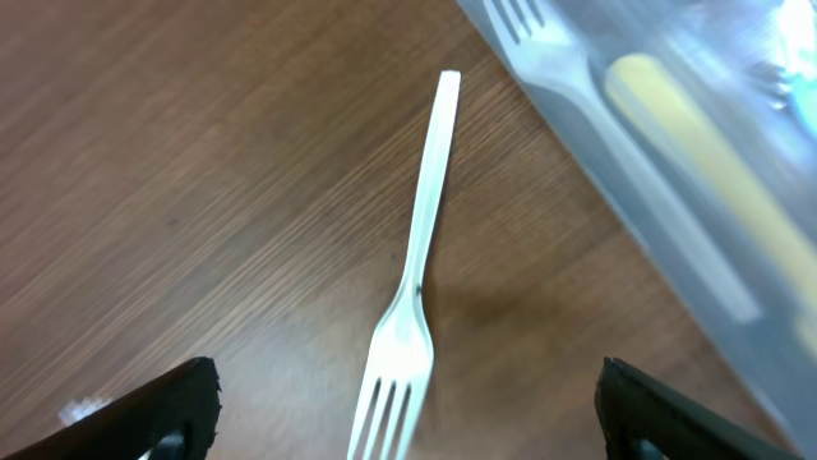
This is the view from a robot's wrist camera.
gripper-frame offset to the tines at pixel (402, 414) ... left 2 mm / down 71 mm / forward 49 mm
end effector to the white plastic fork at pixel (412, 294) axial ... 77 mm
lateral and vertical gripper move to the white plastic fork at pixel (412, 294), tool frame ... right 2 mm / down 30 mm
